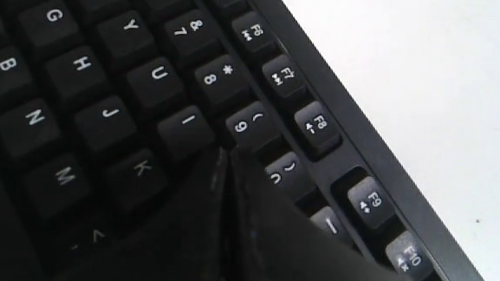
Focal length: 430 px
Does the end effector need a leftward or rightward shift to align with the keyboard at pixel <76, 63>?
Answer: left
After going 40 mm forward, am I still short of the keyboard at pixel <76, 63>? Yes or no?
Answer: no
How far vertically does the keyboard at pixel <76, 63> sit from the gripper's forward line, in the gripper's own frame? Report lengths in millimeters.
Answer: up by 32 mm
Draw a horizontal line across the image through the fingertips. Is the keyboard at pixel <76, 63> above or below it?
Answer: above
